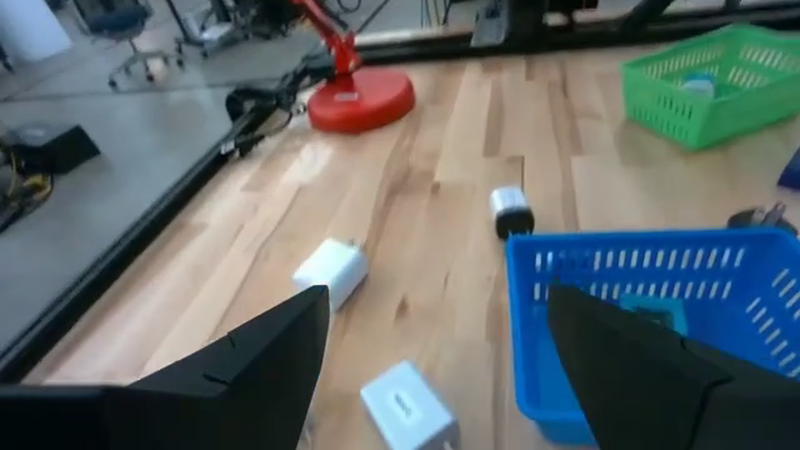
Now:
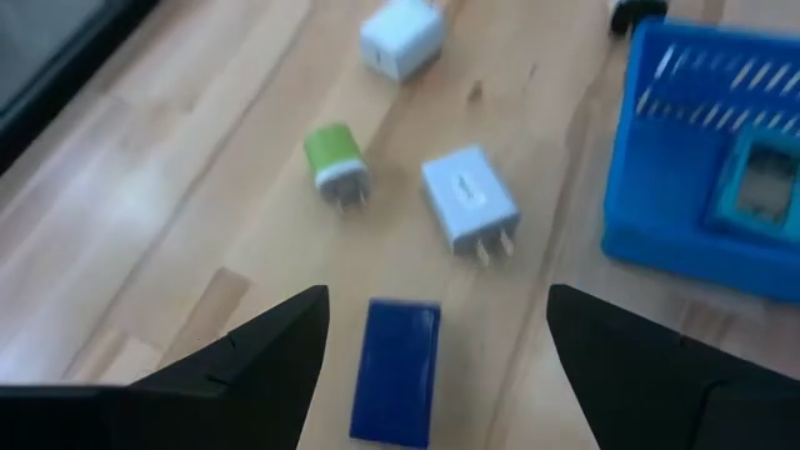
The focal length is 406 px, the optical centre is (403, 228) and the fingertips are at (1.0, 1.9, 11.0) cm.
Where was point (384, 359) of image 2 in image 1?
out of view
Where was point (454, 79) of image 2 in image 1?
[382, 299]
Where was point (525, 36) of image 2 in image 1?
[434, 252]
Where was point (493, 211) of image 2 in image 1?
[431, 425]
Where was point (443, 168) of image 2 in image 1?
[379, 388]
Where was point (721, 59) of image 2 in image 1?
[577, 252]
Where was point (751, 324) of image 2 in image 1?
out of view
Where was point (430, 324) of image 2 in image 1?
out of view
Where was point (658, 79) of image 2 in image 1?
[539, 272]
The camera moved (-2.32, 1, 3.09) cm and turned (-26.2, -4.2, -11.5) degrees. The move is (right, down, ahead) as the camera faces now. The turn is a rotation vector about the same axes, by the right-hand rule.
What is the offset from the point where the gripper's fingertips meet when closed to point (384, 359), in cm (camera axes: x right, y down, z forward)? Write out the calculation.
Match in image 1: out of view, so can't triangulate
Depth by eye ≈ 18.2 cm
Right of the camera = (x - centre x) × depth / focal length = (384 - 403) × 18.2 / 406 = -0.9 cm
Down from the camera = (y - centre y) × depth / focal length = (359 - 228) × 18.2 / 406 = 5.9 cm
From the fingertips = (right, down, depth) - fingertips = (-0.9, 5.9, 18.2) - (1.0, 1.9, 11.0) = (-1.9, 4.0, 7.2) cm
Is that point where the fingertips would close? no
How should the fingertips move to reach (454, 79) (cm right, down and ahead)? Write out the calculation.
Match in image 1: (382, 299)
Lens distortion: small
With the camera's turn undone = (382, 299) rotated by (26.2, 4.2, 11.5) degrees = (417, 108)
Parallax in x = 417 - 454 = -37 px
Pixels from centre = 417 - 403 = 14 px
Depth = (focal length × move right - pixels from centre × move ahead) / parallax = (406 × (-2.32) - 14 × 3.09) / (-37) = (-941.92 - 43.26) / (-37) = -985.18 / (-37) = 26.6 cm
Right of the camera = (x - centre x) × depth / focal length = (454 - 403) × 26.6 / 406 = 3.3 cm
Down from the camera = (y - centre y) × depth / focal length = (79 - 228) × 26.6 / 406 = -9.8 cm
From the fingertips = (right, down, depth) - fingertips = (3.3, -9.8, 26.6) - (1.0, 1.9, 11.0) = (2.3, -11.7, 15.6) cm
Is that point where the fingertips would close? no
